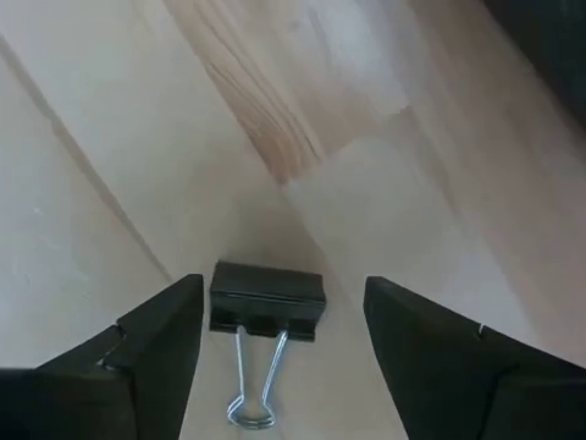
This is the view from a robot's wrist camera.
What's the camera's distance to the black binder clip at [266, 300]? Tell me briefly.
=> The camera is 11 cm from the black binder clip at [266, 300].
